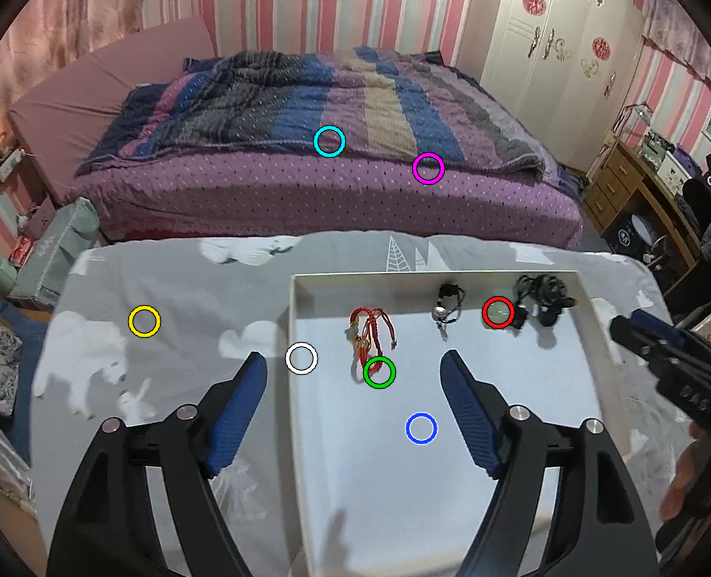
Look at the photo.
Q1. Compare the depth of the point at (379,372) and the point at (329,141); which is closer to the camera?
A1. The point at (379,372)

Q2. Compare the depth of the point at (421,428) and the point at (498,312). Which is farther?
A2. The point at (498,312)

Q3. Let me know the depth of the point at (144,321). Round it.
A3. About 9 inches

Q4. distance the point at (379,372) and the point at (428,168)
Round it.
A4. About 31 inches

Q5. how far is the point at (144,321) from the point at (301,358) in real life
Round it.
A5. About 6 inches

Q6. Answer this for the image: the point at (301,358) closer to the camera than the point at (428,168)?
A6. Yes

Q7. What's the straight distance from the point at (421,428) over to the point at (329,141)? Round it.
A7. About 34 inches

